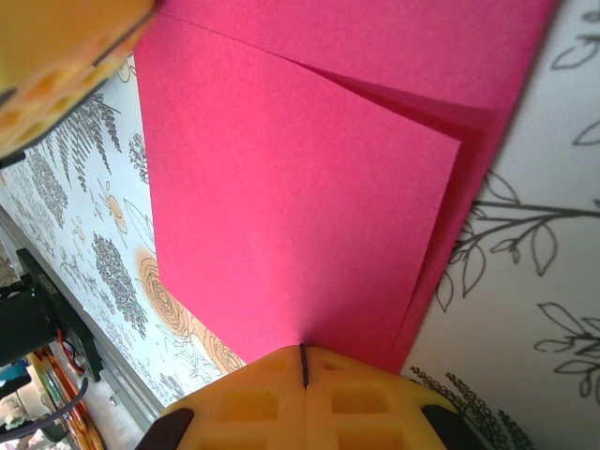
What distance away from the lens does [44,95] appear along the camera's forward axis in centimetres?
7.5

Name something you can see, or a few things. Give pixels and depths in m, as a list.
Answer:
- paper (300, 187): 0.070 m

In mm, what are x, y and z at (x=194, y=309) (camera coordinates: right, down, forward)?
(-40, 31, 133)

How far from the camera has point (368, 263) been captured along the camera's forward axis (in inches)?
2.56

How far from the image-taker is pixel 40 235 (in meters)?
0.325

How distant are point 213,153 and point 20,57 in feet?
0.127

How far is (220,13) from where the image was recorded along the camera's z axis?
0.222 feet

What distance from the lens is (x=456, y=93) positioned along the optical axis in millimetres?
46

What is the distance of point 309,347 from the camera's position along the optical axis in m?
0.088

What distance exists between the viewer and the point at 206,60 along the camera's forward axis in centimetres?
7.6

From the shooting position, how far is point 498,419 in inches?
2.40

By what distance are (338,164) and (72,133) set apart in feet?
0.481

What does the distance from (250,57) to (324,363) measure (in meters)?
0.064

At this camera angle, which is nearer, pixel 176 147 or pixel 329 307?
pixel 329 307

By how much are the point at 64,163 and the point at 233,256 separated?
14.1 centimetres

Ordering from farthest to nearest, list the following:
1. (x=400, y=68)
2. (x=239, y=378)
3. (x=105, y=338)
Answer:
(x=105, y=338) → (x=239, y=378) → (x=400, y=68)

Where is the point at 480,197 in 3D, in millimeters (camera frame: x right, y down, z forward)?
(24, -4, 50)

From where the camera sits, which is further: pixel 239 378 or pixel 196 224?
pixel 196 224
